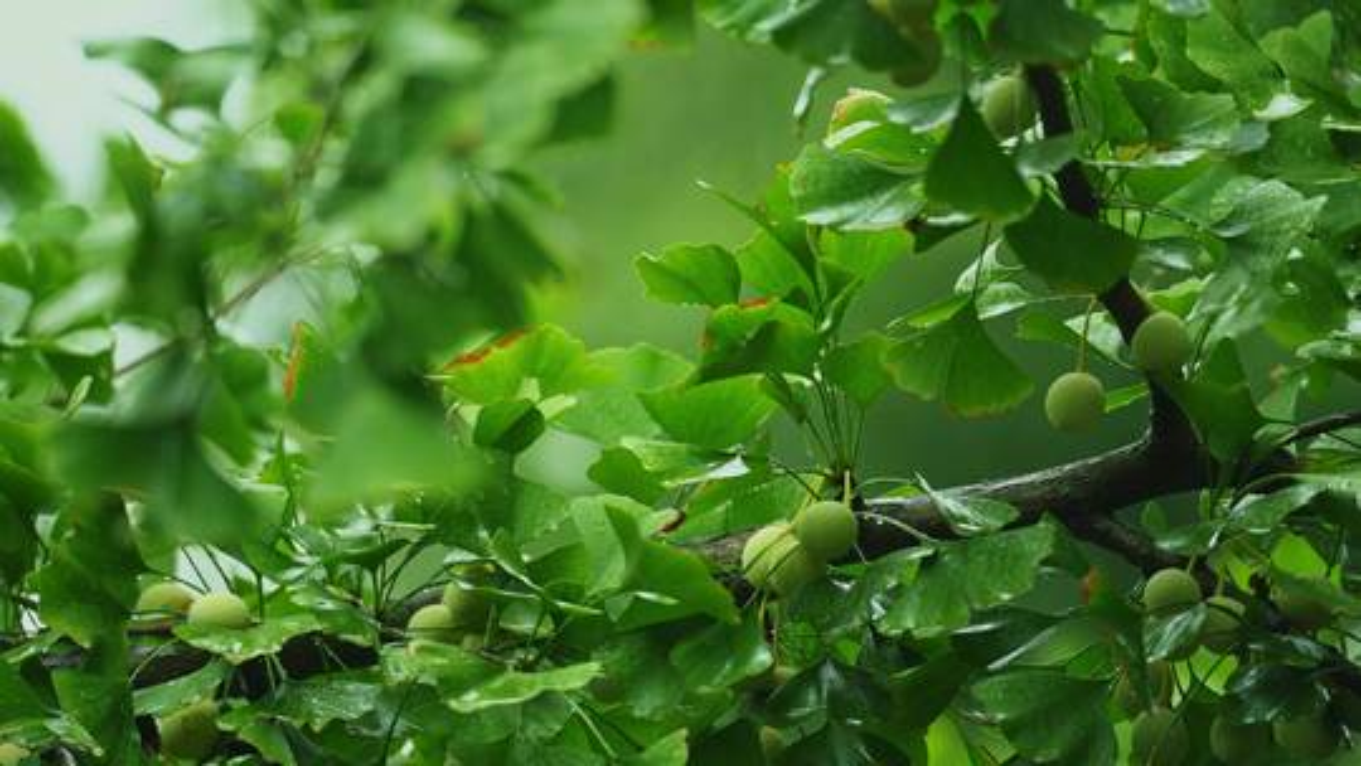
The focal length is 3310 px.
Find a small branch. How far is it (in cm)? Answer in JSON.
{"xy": [1087, 207], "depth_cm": 101.6}
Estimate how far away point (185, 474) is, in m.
0.73
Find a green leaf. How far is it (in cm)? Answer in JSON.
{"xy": [969, 580], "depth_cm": 105.6}
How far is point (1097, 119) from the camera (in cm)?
109.0
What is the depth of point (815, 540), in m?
1.08
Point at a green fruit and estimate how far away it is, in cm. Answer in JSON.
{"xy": [777, 560], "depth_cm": 109.4}
